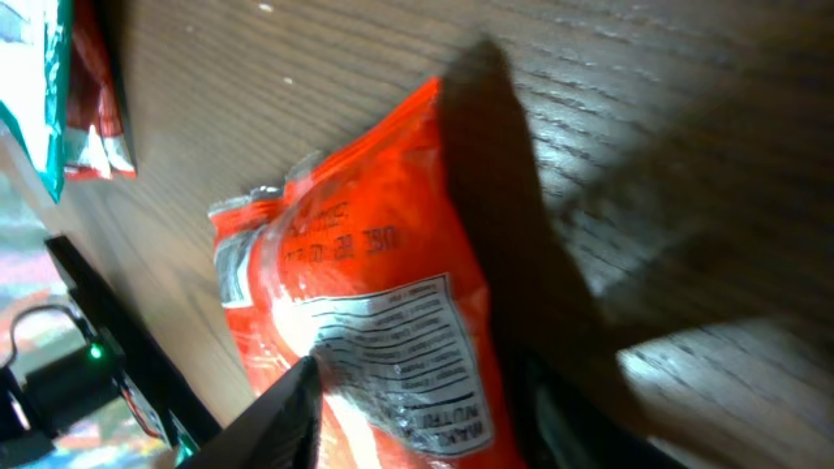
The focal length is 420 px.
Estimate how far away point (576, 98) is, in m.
0.06
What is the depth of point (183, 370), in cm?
35.2
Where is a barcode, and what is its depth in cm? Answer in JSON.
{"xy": [232, 253], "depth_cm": 12.3}
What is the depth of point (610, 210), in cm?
6.7
